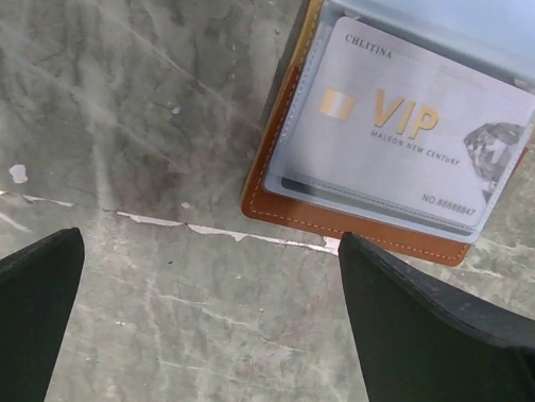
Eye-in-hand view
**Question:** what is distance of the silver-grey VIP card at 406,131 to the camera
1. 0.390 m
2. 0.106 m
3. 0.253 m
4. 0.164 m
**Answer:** 4.

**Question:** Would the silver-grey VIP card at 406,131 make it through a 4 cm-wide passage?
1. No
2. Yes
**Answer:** 1.

